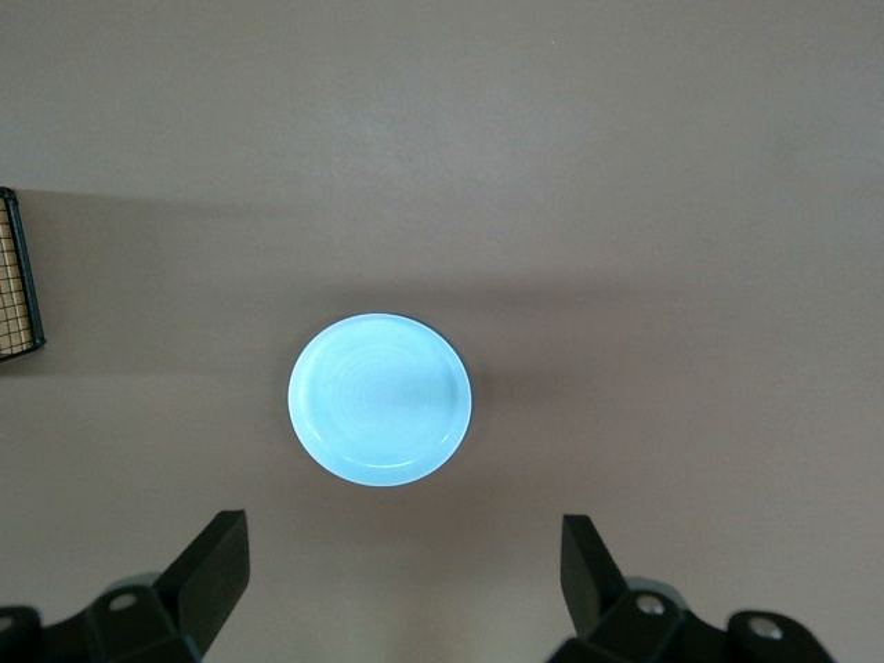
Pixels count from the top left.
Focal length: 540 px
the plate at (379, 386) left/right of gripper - Left
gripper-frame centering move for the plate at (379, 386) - Left by 5.4 cm, down by 4.0 cm
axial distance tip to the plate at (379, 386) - 39.0 cm
